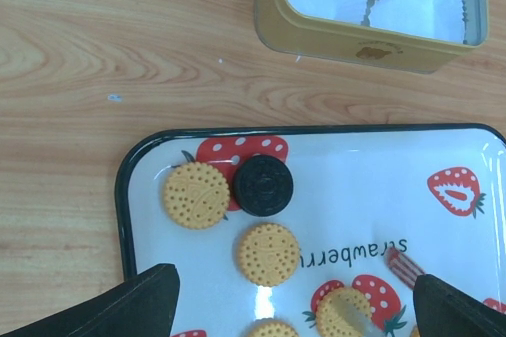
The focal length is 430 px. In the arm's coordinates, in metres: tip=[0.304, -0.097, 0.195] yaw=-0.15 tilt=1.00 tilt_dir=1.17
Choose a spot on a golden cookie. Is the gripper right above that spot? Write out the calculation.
Golden cookie: pixel (195, 185)
Where the gripper would land: (207, 267)
Error right in the image ≈ -0.013 m
Error up in the image ≈ 0.058 m
Image right, in the arm's axes = (cos(yaw), sin(yaw)) = (cos(-0.15), sin(-0.15)) = (0.989, -0.149)
Image up, in the arm's axes = (-sin(yaw), cos(yaw)) = (0.149, 0.989)
Move = error right × image right + error up × image up = -0.013 × (0.989, -0.149) + 0.058 × (0.149, 0.989) = (-0.004, 0.059) m
Goal = tip + move = (0.304, -0.097) + (-0.004, 0.059) = (0.300, -0.038) m
Distance to move = √((-0.004)² + 0.059²) = 0.059 m
Lined up (within 0.02 m)? 0.059 ≥ 0.02, so no
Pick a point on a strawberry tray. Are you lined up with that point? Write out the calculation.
Strawberry tray: pixel (404, 187)
Where the gripper would land: (207, 267)
Error right in the image ≈ 0.169 m
Error up in the image ≈ 0.072 m
Image right, in the arm's axes = (cos(yaw), sin(yaw)) = (cos(-0.15), sin(-0.15)) = (0.989, -0.149)
Image up, in the arm's axes = (-sin(yaw), cos(yaw)) = (0.149, 0.989)
Move = error right × image right + error up × image up = 0.169 × (0.989, -0.149) + 0.072 × (0.149, 0.989) = (0.178, 0.046) m
Goal = tip + move = (0.304, -0.097) + (0.178, 0.046) = (0.482, -0.051) m
Distance to move = √(0.178² + 0.046²) = 0.184 m
Lined up (within 0.02 m)? 0.184 ≥ 0.02, so no
